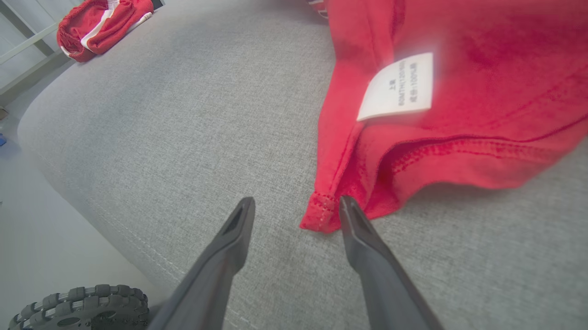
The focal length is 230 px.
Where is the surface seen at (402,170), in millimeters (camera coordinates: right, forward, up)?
(40, 84, 5)

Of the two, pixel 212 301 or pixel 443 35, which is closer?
pixel 212 301

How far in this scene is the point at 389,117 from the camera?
0.093 meters

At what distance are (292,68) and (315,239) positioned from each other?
123 millimetres

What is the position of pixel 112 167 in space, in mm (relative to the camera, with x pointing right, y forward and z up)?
(-148, 182, 13)

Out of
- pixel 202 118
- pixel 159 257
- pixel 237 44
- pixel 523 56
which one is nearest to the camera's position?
pixel 523 56

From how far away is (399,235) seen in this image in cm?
9.2

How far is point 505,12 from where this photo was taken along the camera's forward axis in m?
0.084

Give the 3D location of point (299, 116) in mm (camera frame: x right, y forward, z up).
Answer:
(4, 137, 41)

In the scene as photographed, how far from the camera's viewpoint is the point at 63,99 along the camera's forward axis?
0.292m

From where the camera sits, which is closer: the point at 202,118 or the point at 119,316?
the point at 202,118

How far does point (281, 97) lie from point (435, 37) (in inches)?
3.49

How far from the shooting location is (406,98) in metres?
0.089

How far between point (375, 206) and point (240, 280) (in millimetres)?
74

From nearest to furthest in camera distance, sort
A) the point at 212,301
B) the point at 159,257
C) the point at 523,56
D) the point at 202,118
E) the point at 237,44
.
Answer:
1. the point at 212,301
2. the point at 523,56
3. the point at 159,257
4. the point at 202,118
5. the point at 237,44

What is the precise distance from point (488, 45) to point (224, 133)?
0.145m

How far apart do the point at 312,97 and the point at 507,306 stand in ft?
0.433

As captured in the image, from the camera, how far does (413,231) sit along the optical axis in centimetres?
9.1

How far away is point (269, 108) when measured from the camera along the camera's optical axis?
0.488ft

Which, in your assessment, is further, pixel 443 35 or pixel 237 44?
pixel 237 44

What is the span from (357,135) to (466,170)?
0.144 ft

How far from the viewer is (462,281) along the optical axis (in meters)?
0.079

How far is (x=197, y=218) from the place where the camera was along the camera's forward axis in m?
0.132
